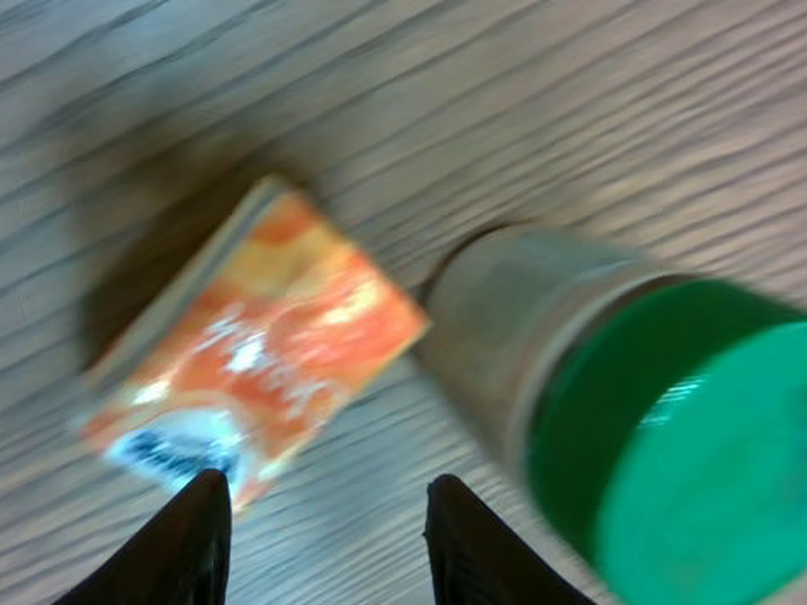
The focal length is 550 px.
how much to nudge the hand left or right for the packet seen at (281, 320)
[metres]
0.012 metres to the left
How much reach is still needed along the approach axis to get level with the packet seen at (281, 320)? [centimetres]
3.3 centimetres
